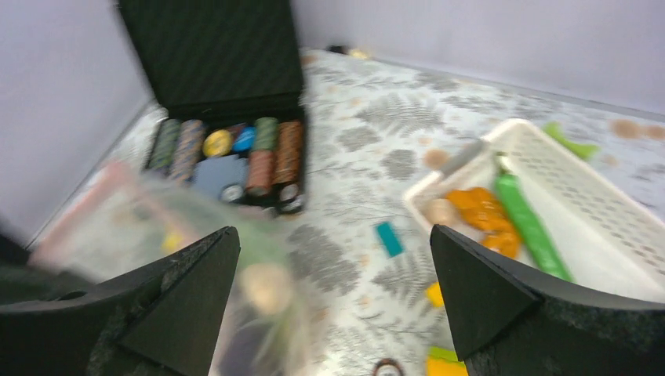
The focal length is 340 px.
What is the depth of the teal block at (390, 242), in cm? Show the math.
Real size ≈ 5.2 cm
Endpoints: (381, 223), (397, 255)
Size in pixels = √((397 − 381)² + (255 − 223)²) = 36 px
Depth = focal length × real size / size in pixels = 340 × 5.2 / 36 = 49.1 cm
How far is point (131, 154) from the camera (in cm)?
67.1
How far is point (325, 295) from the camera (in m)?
0.482
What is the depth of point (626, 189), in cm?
48.0
